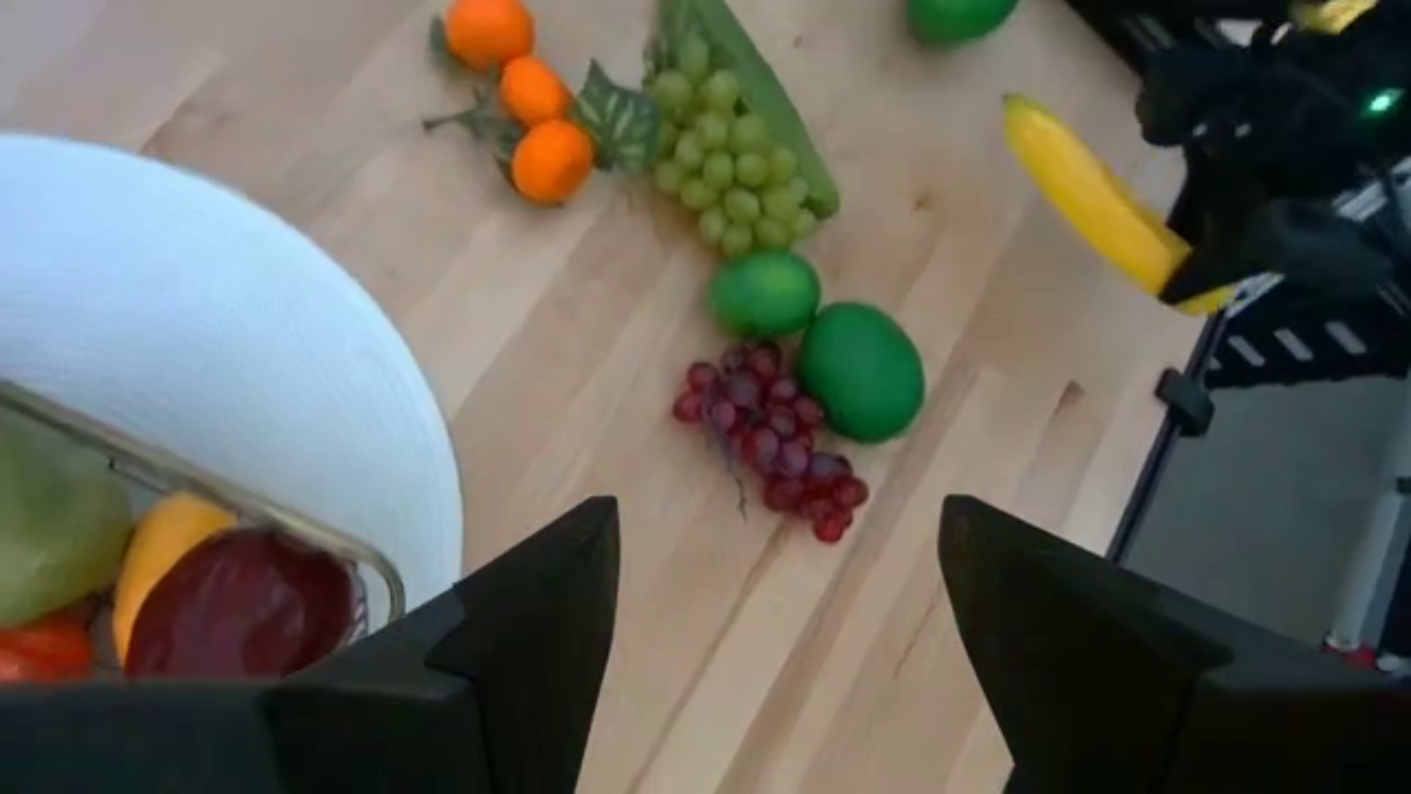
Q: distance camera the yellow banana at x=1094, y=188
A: around 42.0 centimetres
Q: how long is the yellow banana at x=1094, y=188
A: around 14.4 centimetres
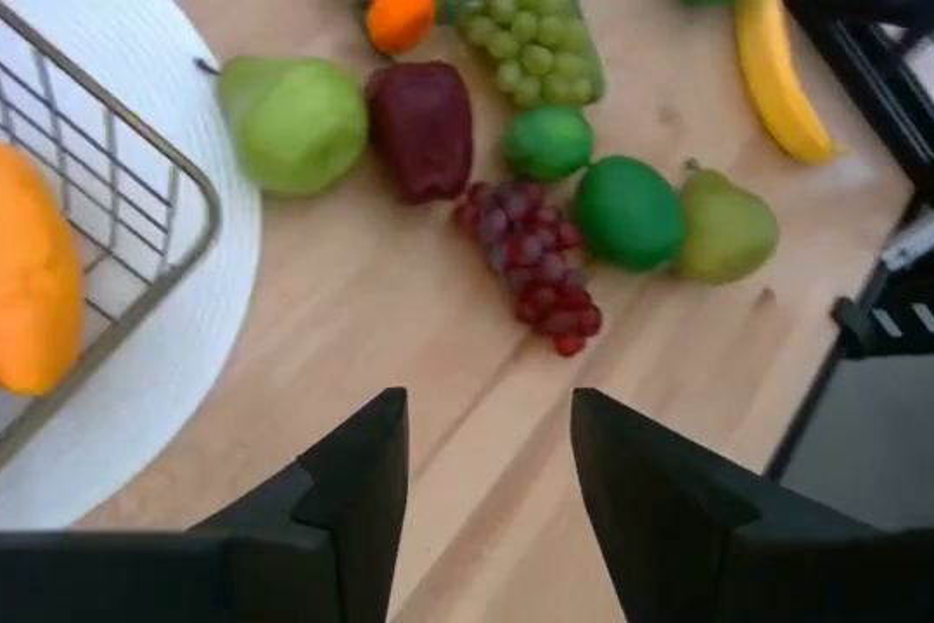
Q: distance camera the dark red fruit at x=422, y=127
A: around 31.0 centimetres
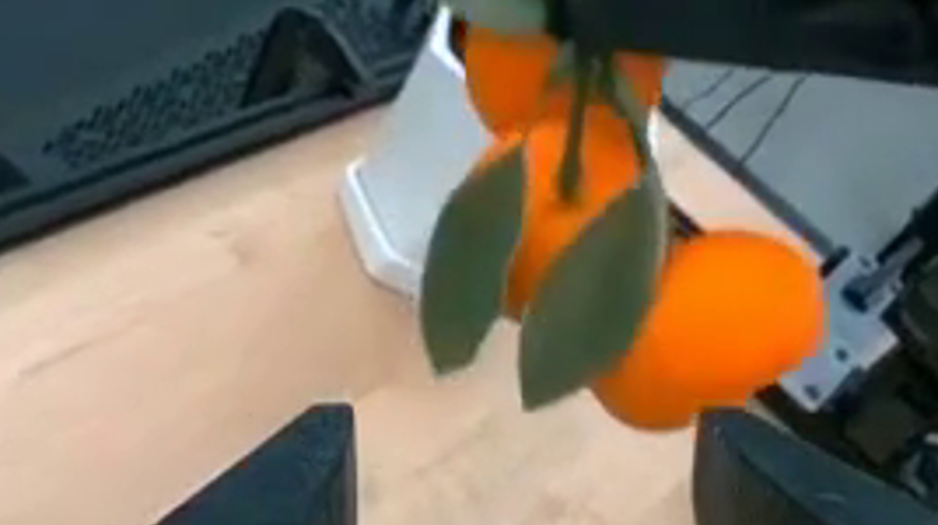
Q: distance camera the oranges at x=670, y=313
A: around 19.6 centimetres
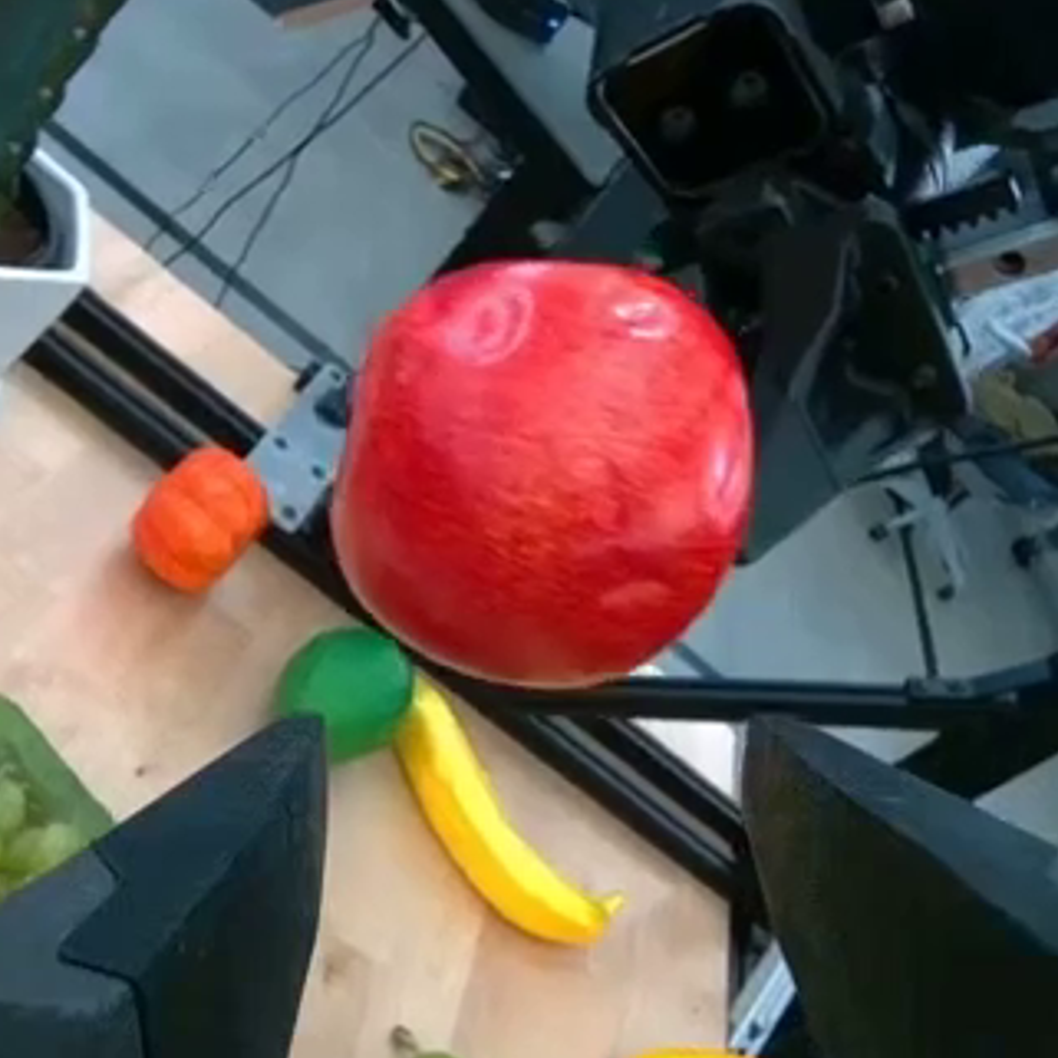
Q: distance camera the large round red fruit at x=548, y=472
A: around 16.6 centimetres
